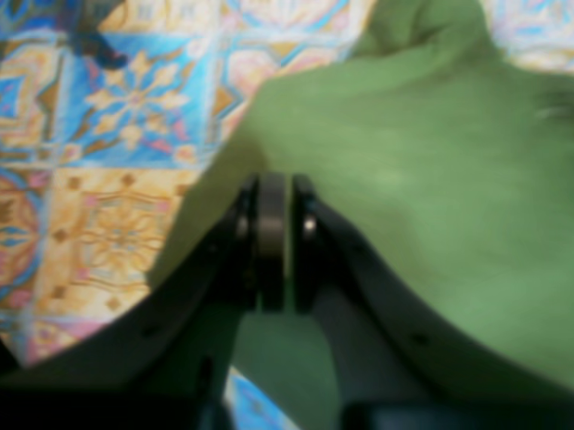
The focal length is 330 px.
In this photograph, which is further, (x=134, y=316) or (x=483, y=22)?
(x=483, y=22)

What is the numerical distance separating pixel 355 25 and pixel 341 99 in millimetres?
47

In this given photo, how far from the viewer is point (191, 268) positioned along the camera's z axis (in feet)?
0.247

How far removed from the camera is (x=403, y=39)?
0.194 m

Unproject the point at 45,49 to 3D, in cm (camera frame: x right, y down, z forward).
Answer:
(-14.9, -10.2, 19.8)

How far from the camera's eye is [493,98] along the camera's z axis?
190 millimetres

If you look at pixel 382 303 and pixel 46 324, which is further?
pixel 46 324

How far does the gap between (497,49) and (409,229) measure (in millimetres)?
118

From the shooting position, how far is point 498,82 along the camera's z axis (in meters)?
0.191

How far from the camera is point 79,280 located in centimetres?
18.6

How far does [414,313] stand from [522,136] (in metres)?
0.178

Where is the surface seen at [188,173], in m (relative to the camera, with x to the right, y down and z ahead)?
(-0.057, -0.024, 0.190)

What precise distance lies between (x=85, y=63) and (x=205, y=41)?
0.245 ft

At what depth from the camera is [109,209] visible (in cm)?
18.9

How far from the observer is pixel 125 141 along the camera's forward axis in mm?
192

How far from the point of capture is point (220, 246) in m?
0.083

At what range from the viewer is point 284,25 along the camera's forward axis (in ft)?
0.647

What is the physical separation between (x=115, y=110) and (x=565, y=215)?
266 mm

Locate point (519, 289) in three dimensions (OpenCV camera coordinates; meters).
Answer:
(0.128, 0.041, 0.181)

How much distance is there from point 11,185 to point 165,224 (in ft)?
0.321

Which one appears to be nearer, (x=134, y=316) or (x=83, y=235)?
(x=134, y=316)
